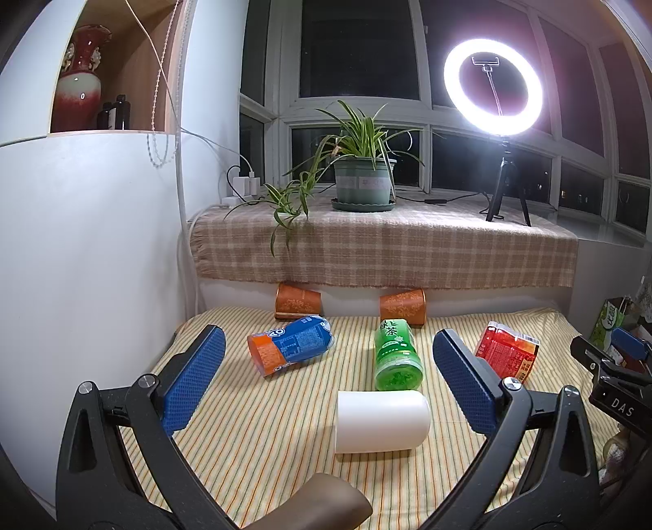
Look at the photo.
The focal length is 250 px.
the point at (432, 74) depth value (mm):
903
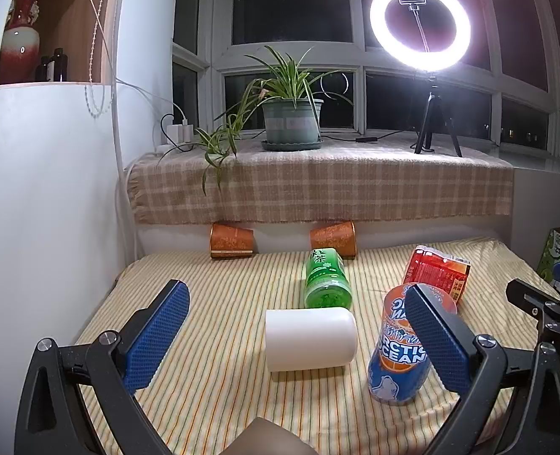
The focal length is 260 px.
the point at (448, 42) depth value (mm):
405
